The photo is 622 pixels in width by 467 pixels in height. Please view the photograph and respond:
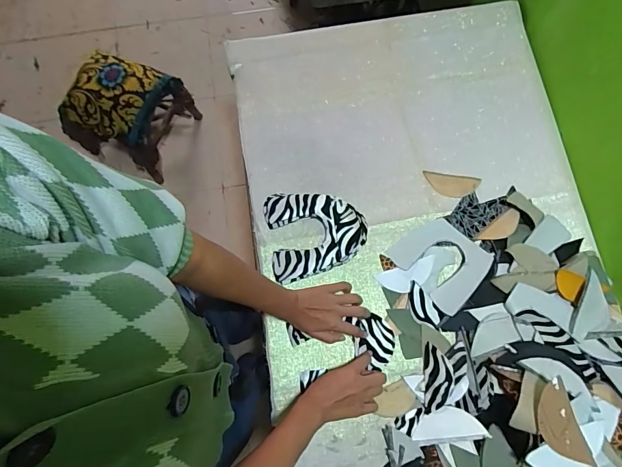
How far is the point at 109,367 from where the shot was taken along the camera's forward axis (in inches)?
9.48

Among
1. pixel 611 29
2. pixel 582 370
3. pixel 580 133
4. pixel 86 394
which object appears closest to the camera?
pixel 86 394

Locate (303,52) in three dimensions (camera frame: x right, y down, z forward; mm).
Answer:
(-16, -365, 769)

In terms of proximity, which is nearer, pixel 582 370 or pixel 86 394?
pixel 86 394

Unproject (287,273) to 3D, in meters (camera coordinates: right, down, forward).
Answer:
(-0.040, 0.068, 0.652)

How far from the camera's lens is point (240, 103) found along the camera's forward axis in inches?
29.44

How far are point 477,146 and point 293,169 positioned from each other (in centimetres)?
35.4

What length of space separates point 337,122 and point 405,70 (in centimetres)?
17.8

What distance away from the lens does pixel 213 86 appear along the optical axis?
1538 millimetres

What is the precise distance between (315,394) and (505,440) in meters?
0.277

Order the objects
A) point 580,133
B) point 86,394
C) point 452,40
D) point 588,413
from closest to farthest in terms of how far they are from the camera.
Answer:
point 86,394 < point 588,413 < point 580,133 < point 452,40

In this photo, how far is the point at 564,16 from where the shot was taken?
0.707 m

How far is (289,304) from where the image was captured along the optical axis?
57.9 cm

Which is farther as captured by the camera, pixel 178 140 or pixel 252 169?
pixel 178 140

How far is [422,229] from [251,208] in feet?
1.018

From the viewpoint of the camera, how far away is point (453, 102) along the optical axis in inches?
29.67

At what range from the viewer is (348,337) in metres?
0.645

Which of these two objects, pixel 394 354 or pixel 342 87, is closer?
pixel 394 354

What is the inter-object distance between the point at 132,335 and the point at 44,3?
191.5cm

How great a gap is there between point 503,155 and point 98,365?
73.1 centimetres

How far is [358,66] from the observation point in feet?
2.496

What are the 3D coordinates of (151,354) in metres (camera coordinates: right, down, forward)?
(-0.113, 0.086, 0.270)

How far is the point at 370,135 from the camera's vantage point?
2.427 ft
